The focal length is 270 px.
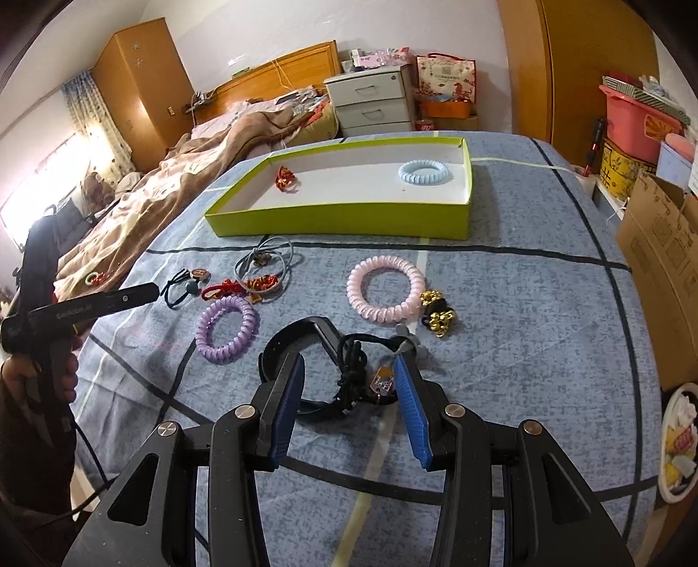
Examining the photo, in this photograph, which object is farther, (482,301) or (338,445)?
(482,301)

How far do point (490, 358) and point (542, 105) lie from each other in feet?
3.59

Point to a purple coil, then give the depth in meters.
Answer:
(227,329), 0.187 meters

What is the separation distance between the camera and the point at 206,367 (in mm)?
168

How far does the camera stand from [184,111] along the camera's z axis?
1620 millimetres

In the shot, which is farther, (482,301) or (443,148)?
(443,148)

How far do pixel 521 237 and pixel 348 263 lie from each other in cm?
13.8

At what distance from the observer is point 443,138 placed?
0.25 m

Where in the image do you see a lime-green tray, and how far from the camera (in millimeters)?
[340, 224], 215 millimeters

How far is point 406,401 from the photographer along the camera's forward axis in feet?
0.30

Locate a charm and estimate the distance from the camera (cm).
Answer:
[381, 381], 13.0 cm

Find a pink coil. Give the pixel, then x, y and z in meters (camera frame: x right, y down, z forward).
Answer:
(386, 294), at (0.025, 0.001, 0.173)

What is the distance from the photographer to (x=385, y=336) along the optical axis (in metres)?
0.15

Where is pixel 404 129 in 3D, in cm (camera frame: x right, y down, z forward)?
(29.0, -83.0, 116.3)

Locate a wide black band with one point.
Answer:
(293, 336)

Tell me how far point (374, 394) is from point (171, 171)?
1524 millimetres

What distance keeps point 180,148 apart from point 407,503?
237.4 cm

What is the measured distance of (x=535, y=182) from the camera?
0.702 ft

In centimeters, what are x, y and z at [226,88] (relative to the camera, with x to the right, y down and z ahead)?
(-95.5, -162.1, 150.8)

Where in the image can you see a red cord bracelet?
(285,179)

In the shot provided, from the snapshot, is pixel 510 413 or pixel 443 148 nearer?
pixel 510 413

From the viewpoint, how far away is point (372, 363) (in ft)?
0.48

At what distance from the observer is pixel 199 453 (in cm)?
6.1
